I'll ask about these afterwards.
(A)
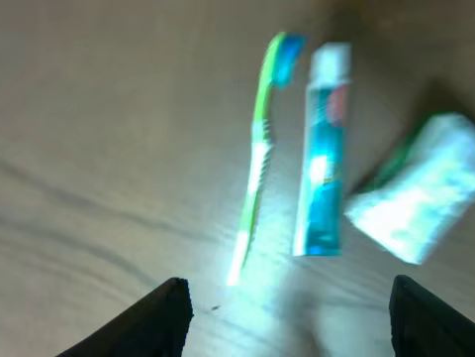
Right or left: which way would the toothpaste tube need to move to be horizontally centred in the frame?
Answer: left
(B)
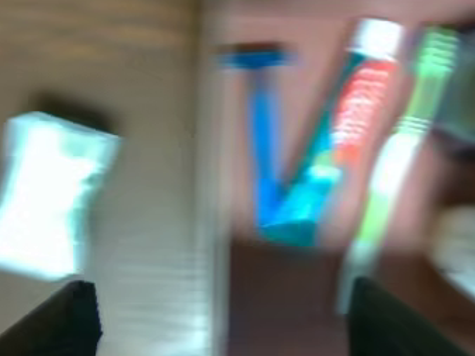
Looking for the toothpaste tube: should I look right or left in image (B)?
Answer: right
